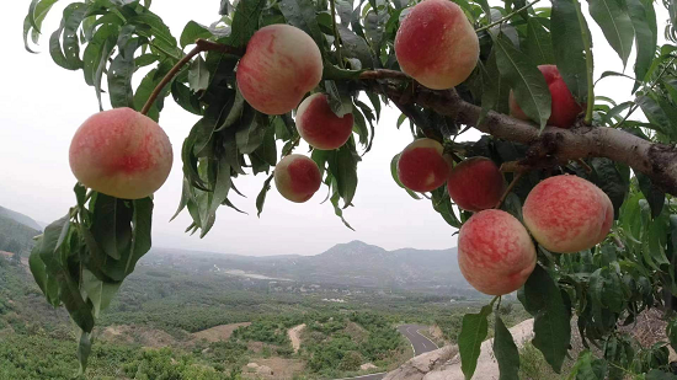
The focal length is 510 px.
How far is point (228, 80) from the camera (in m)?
0.451
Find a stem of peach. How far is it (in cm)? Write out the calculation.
Position in the image: (184, 62)
Edge pixels: (142, 110), (222, 43)
Size in the image = √((222 − 142)² + (110 − 43)²) = 104 px
Real size ≈ 7.8 cm
Depth = focal length × real size / size in the image = 510 × 7.8 / 104 = 38.2 cm
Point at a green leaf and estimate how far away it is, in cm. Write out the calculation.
Position in the image: (548, 317)
Edge pixels: (536, 266), (559, 372)
Size in the image = √((559 − 536)² + (372 − 266)²) = 108 px
Real size ≈ 10.2 cm
Depth = focal length × real size / size in the image = 510 × 10.2 / 108 = 48.2 cm
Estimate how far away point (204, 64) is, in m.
0.421
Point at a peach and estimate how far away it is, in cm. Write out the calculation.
Position in the image: (121, 154)
Edge pixels: (70, 144), (170, 164)
Size in the image = √((170 − 70)² + (164 − 144)²) = 102 px
Real size ≈ 7.6 cm
Depth = focal length × real size / size in the image = 510 × 7.6 / 102 = 38.0 cm
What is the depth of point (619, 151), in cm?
41.9
